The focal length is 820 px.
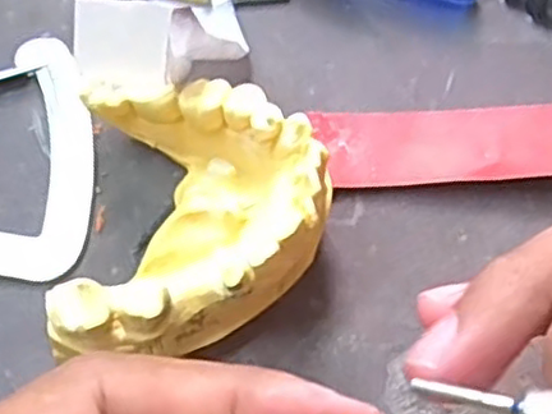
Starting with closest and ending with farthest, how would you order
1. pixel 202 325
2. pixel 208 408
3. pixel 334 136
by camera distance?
pixel 208 408
pixel 202 325
pixel 334 136

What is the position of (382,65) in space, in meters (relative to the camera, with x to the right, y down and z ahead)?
(0.026, -0.035, 0.204)

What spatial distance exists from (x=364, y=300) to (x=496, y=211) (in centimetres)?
3.7

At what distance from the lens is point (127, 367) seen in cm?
12.5

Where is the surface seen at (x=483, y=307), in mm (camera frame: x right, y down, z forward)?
(33, 16, 130)

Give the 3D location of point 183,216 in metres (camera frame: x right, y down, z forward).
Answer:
(-0.020, 0.002, 0.175)

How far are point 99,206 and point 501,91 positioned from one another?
10.0cm

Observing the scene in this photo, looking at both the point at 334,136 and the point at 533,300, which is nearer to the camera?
the point at 533,300

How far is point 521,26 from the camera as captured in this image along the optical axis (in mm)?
203

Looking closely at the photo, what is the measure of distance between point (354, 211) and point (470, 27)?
58mm

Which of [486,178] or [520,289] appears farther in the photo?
[486,178]

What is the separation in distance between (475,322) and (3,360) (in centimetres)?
10.2

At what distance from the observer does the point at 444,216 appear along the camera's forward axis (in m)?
0.19

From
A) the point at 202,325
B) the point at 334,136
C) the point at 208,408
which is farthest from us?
the point at 334,136

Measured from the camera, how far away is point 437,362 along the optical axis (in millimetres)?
128

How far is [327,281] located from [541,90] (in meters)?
0.07

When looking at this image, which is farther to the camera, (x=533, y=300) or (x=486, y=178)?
(x=486, y=178)

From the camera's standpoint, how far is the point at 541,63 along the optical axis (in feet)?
0.66

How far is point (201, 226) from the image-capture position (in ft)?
0.57

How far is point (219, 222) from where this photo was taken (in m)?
0.17

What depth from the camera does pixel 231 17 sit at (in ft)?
0.68

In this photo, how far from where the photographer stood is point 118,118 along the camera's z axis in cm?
18.3
